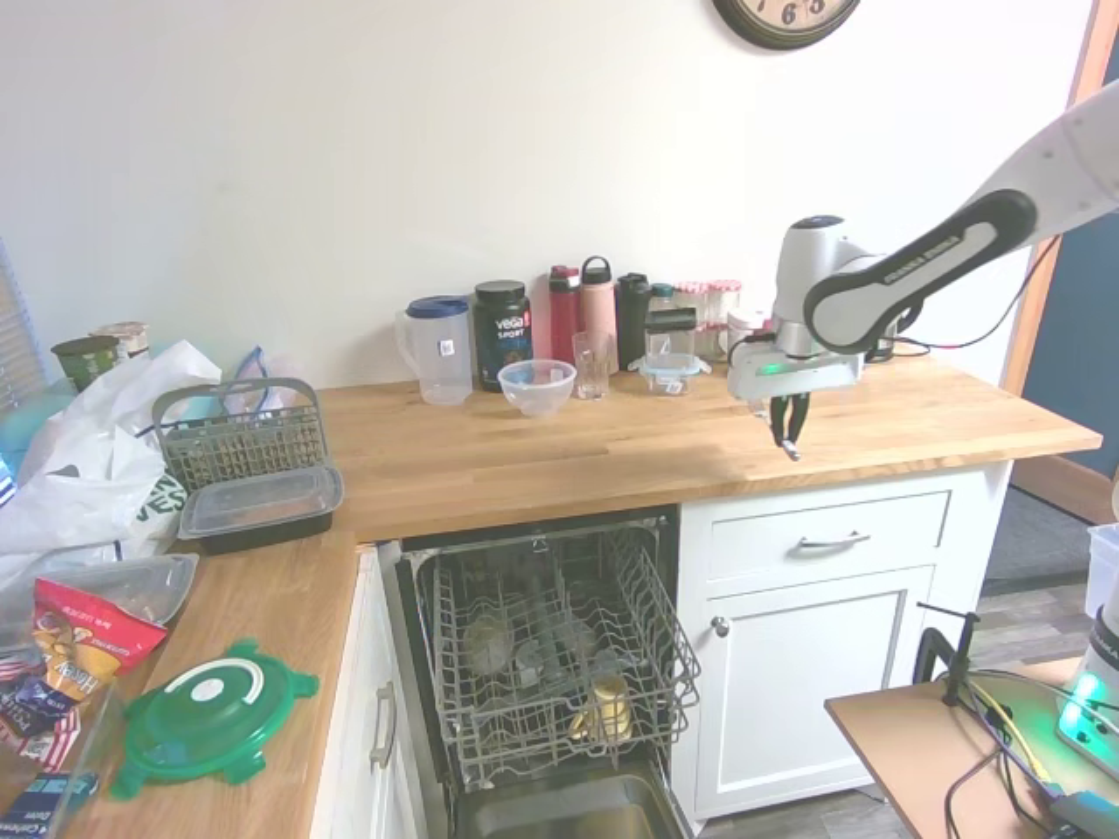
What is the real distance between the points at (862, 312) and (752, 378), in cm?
22.2
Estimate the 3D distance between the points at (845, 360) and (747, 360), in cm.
15.3
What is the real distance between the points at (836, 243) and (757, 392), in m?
0.231
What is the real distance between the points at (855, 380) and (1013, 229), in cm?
35.9
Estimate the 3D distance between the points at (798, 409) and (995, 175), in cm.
41.5
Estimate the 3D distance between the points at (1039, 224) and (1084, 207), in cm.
4.1
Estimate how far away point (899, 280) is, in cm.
76.7
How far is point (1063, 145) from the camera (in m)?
0.675
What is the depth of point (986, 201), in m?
0.703
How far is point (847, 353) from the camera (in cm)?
83.9
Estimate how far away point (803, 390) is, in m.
1.025
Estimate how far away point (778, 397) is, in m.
1.032
